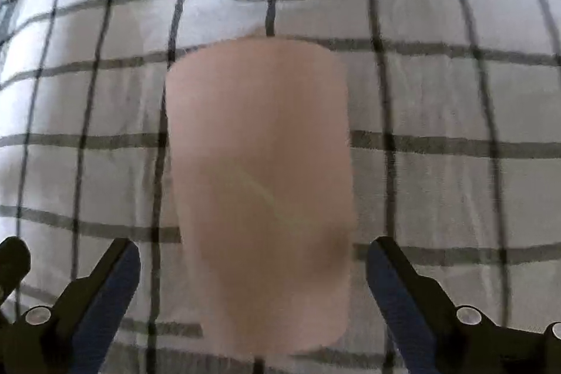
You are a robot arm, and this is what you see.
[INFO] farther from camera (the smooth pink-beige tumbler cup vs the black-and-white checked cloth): black-and-white checked cloth
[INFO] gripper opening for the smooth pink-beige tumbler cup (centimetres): 6
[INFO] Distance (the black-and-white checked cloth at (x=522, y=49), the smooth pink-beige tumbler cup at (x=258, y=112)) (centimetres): 17
